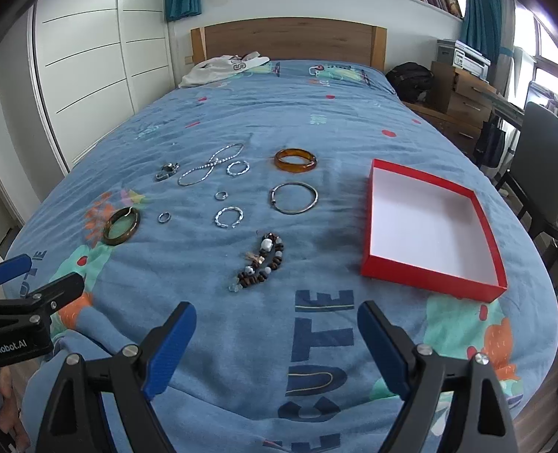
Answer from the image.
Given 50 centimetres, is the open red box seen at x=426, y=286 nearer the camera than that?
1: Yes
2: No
1
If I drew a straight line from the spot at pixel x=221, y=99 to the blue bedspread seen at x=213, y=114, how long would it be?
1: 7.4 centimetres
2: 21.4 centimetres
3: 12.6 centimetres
2
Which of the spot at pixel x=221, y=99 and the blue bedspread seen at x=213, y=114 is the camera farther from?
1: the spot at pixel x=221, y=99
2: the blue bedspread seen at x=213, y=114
1
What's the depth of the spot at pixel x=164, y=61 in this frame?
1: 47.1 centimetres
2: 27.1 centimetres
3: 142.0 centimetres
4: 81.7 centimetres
3
